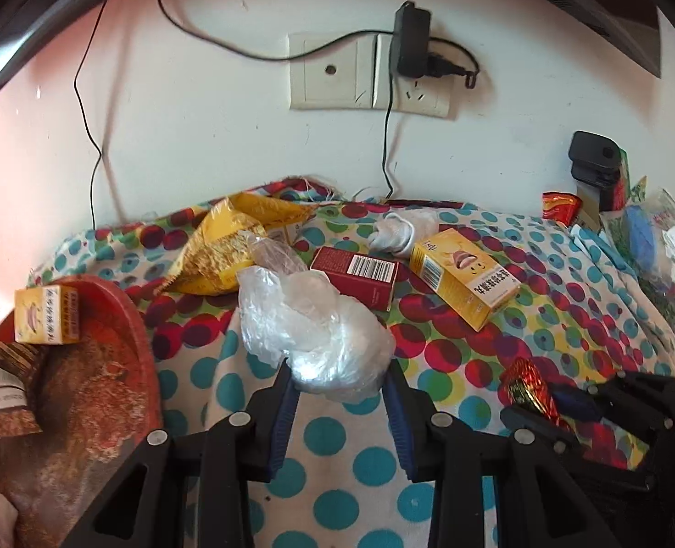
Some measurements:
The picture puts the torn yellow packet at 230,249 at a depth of 0.18m.
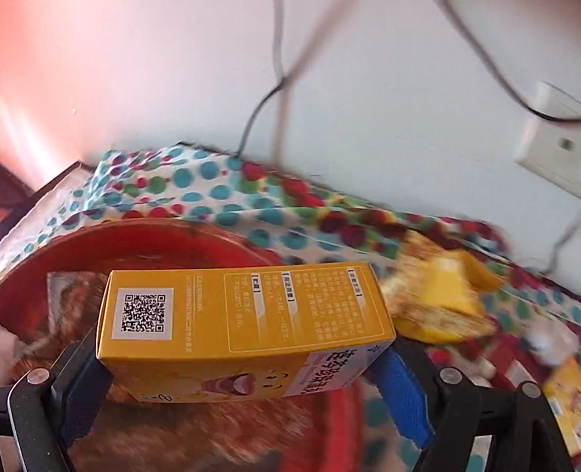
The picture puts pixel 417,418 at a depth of 0.07m.
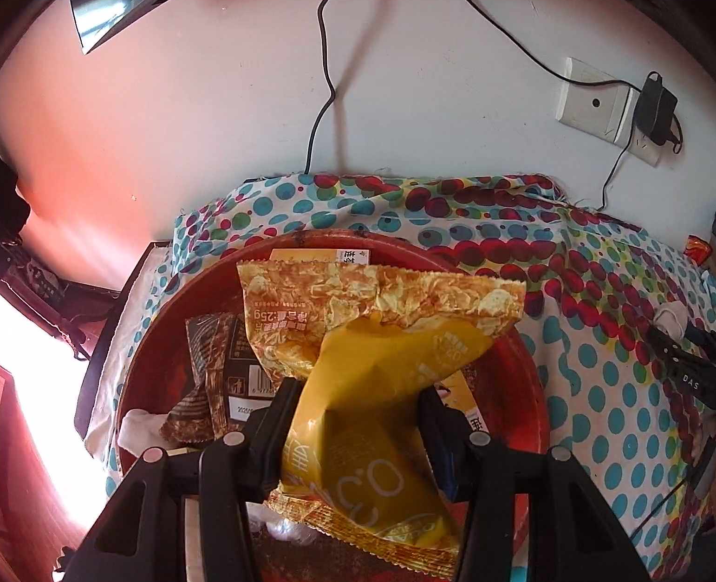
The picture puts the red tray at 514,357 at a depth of 0.17m.
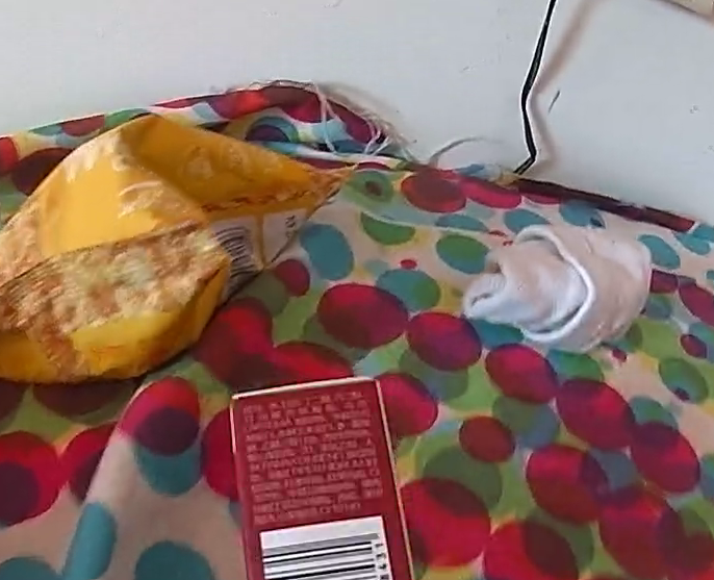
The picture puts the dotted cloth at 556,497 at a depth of 0.18m.
